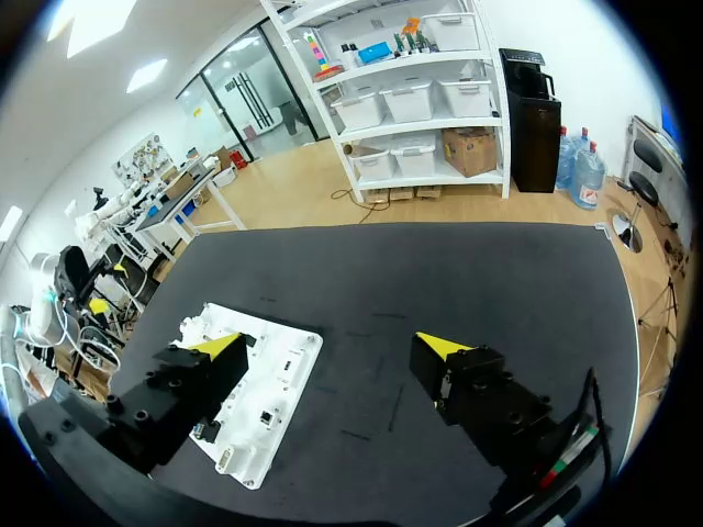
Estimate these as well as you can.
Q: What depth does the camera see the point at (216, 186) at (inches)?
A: 132.6 inches from the camera.
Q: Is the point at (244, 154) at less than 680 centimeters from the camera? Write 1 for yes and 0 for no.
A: 1
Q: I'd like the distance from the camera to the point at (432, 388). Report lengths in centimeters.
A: It's roughly 8.1 centimeters from the lens.
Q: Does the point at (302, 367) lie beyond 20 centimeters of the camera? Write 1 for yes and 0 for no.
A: 1
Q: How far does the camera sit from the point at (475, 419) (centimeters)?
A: I'd say 4.9 centimeters.
